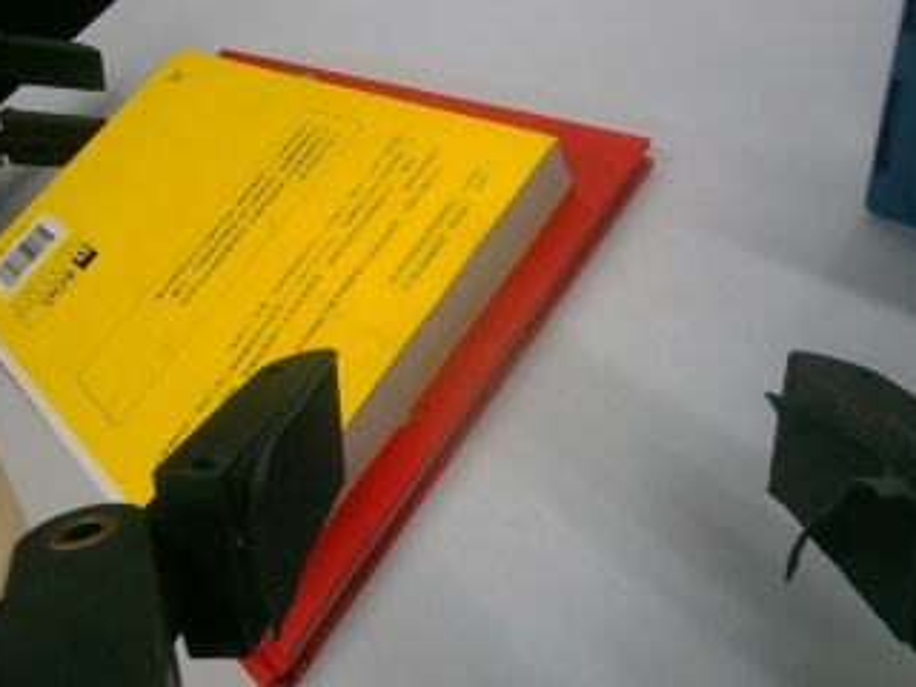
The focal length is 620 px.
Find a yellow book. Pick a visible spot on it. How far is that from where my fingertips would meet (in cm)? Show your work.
Where the fingertips would meet: pixel (549, 380), depth ≈ 11.2 cm
Yellow book: pixel (284, 216), depth ≈ 19.4 cm
Forward = object depth − fingertip depth = 19.4 − 11.2 = 8.2 cm
Right of the fingertips ≈ -7.6 cm
Down from the fingertips ≈ -4.6 cm
Straight-line distance = √(forward² + right² + down²) = √(8.2² + (-7.6)² + (-4.6)²) = 12.1 cm
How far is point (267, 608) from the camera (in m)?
0.070
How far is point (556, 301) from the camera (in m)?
0.176
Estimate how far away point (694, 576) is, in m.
0.132
